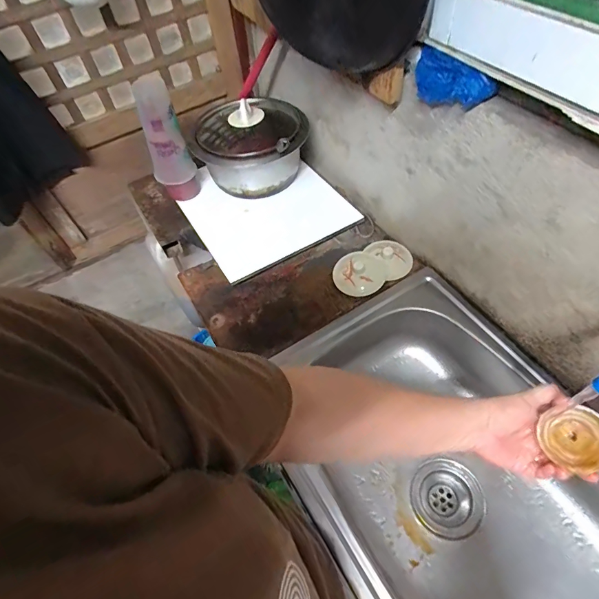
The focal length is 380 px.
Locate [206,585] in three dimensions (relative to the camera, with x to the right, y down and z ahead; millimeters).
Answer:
(-45, 137, 183)

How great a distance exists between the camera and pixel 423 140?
58.1 cm

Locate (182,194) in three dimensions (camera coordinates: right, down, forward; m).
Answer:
(-0.260, -0.232, 0.851)

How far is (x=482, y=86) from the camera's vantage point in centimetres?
45.7

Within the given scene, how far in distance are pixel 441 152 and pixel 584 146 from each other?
19.6 centimetres

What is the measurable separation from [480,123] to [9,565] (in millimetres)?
581

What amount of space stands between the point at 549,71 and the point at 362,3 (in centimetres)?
21.7

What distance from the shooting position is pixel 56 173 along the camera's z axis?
0.912 metres

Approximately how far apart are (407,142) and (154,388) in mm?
560

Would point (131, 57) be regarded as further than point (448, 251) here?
Yes

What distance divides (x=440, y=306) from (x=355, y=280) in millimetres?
158

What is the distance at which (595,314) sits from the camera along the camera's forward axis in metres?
0.473

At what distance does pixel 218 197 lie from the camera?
81.9 centimetres

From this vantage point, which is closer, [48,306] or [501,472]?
[48,306]

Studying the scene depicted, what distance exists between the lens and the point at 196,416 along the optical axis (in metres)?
0.241

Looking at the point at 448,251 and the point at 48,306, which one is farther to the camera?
the point at 448,251

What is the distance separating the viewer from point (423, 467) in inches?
25.68

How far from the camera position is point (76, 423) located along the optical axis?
5.97 inches

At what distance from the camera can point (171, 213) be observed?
0.921 metres

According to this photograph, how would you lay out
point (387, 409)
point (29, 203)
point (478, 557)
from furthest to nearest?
point (29, 203) → point (478, 557) → point (387, 409)

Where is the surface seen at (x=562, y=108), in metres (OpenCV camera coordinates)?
(0.268, -0.195, 0.392)

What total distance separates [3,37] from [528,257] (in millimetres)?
966

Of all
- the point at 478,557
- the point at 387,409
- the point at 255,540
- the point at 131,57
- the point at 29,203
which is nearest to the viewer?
the point at 255,540
